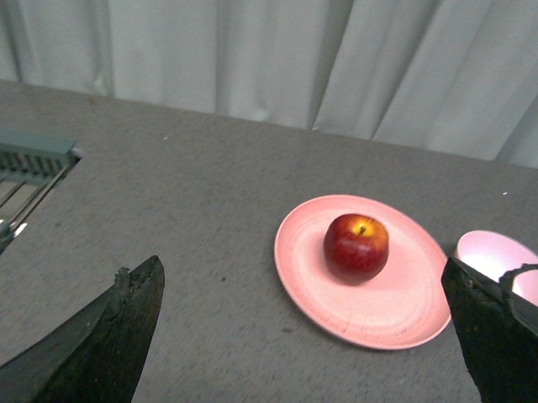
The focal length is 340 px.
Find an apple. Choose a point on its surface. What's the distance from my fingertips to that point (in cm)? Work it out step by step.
Where the fingertips would meet: at (302, 267), depth ≈ 10.2 cm
Apple: at (356, 241), depth ≈ 37.3 cm
Ahead = object depth - fingertip depth = 37.3 - 10.2 = 27.1 cm
Right of the fingertips ≈ 8.7 cm
Down from the fingertips ≈ 2.1 cm
Total distance = √(ahead² + right² + down²) = √(27.1² + 8.7² + 2.1²) = 28.5 cm
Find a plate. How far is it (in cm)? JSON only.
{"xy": [397, 311], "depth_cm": 39.8}
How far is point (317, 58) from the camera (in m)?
0.59
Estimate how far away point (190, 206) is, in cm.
48.5
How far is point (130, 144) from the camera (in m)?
0.58
